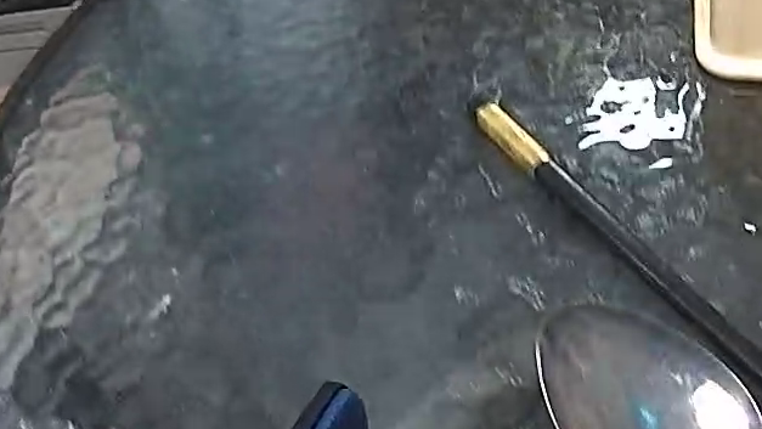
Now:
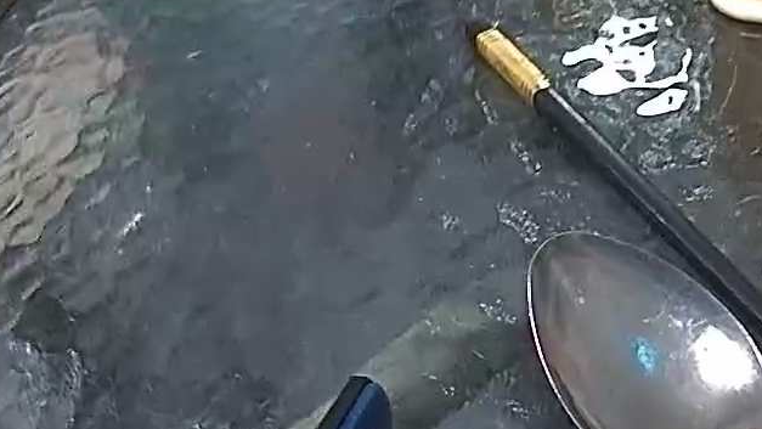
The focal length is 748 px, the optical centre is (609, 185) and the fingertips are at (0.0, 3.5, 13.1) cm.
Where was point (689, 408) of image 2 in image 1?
out of view
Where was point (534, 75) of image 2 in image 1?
[533, 149]
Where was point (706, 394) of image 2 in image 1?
out of view
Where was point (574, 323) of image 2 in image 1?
[581, 386]
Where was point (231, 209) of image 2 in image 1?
[255, 292]
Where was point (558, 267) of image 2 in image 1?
[563, 335]
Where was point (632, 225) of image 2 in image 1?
[632, 289]
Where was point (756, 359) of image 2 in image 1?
[752, 408]
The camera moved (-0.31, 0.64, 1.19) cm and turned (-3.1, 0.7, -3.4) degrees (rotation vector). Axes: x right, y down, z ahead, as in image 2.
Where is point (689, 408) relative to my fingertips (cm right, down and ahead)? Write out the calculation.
Match in image 1: out of view, so can't triangulate
Estimated depth ≈ 13.1 cm
Right of the camera ≈ 1.5 cm
Down from the camera ≈ 4.1 cm
From the fingertips = (right, down, depth) - fingertips = (1.5, 4.1, 13.1) - (0.0, 3.5, 13.1) = (1.5, 0.6, 0.0) cm
Would closing now pinch that exact spot? yes
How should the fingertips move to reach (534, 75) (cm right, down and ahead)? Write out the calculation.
Match in image 1: (533, 149)
Lens distortion: small
Corrected for the turn = (533, 149) rotated by (3.1, -0.7, 3.4) degrees = (527, 103)
Parallax in y = 103 - 75 = 28 px
Pixels from centre = 103 - 185 = -82 px
Depth = (focal length × move down - pixels from centre × move ahead) / parallax = (748 × 0.64 - (-82) × 1.19) / 28 = (478.72 - (-97.58)) / 28 = 576.3 / 28 = 20.6 cm
Right of the camera = (x - centre x) × depth / focal length = (534 - 609) × 20.6 / 748 = -2.1 cm
Down from the camera = (y - centre y) × depth / focal length = (75 - 185) × 20.6 / 748 = -3.0 cm
From the fingertips = (right, down, depth) - fingertips = (-2.1, -3.0, 20.6) - (0.0, 3.5, 13.1) = (-2.1, -6.5, 7.5) cm
Would closing now pinch that exact spot? no
